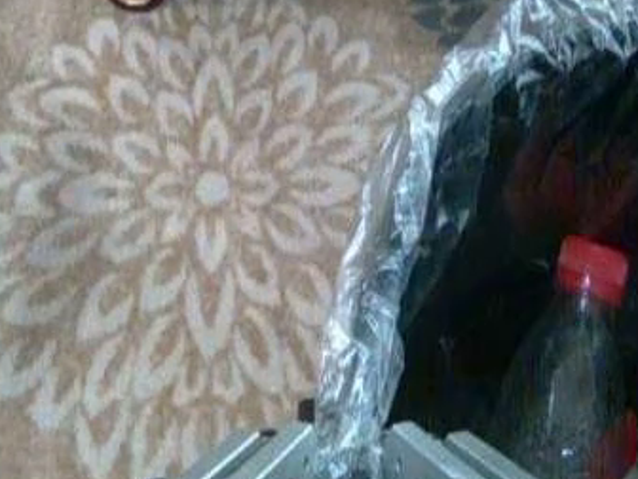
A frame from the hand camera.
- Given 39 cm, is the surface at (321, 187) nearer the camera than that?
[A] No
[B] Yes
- A
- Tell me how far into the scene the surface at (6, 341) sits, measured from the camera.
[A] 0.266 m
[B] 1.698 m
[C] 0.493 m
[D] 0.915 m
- C
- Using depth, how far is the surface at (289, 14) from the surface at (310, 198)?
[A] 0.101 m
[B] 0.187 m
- B
